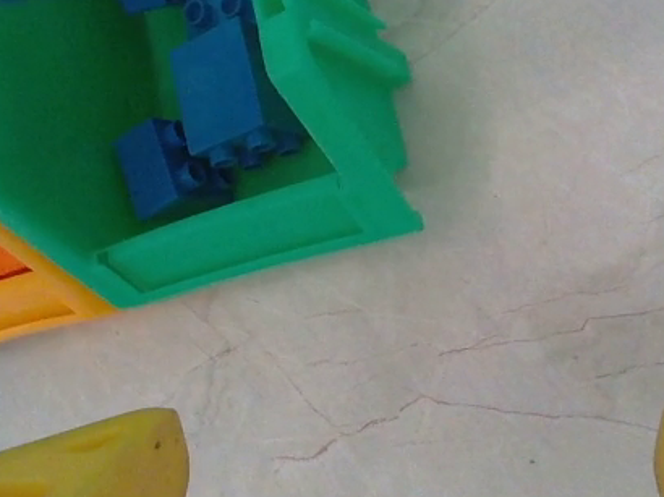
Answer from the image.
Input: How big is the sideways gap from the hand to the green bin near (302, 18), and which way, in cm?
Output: 2.7 cm to the left
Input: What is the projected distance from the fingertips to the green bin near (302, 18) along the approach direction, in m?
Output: around 0.087 m
